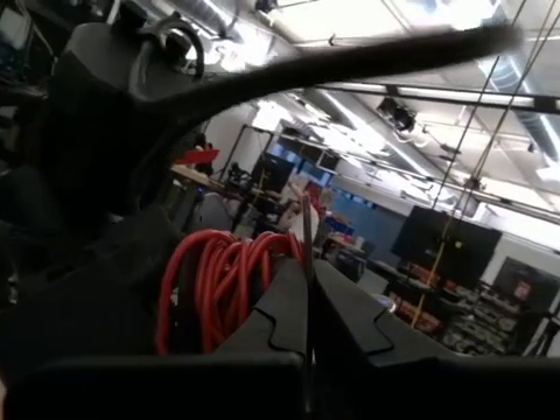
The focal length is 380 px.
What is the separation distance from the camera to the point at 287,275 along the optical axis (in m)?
0.090

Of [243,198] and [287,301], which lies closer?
[287,301]

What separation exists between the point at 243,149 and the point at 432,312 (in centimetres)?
355.0

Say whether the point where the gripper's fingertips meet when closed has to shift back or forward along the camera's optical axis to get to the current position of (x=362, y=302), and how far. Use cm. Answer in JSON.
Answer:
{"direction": "back", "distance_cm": 3.3}

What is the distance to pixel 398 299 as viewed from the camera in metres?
2.672

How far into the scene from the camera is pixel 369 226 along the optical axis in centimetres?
521.3

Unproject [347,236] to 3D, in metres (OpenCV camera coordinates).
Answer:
(0.927, 0.365, 5.283)

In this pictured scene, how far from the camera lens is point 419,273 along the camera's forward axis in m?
2.577

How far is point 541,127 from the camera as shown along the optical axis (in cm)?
346.4

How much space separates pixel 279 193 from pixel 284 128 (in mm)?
1662

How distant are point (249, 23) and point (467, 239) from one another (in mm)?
3489

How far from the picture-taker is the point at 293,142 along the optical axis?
549.5 centimetres

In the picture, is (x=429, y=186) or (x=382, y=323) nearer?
(x=382, y=323)

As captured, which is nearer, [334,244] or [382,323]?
[382,323]

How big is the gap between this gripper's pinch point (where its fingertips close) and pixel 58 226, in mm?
141

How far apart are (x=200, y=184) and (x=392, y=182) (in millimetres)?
3208

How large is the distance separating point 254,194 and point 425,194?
237.4cm

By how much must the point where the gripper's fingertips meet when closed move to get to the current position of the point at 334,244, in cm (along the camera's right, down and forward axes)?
(74.8, 46.4, 522.2)

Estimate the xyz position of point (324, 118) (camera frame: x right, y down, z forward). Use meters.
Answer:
(0.639, -1.310, 5.443)

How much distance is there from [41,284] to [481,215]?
549.0 cm

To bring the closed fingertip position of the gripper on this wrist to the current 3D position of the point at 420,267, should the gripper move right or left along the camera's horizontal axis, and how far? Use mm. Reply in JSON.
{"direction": "right", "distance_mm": 944}

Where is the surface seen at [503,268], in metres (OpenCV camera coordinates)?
(2.861, 0.756, 4.878)

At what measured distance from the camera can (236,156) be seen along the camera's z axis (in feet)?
17.552

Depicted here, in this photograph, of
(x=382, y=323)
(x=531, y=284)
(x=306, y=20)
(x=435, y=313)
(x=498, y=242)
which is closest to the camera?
(x=382, y=323)

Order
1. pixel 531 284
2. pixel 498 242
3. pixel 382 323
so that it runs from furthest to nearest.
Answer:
pixel 531 284
pixel 498 242
pixel 382 323

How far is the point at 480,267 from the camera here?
2.391 meters

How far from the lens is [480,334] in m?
4.617
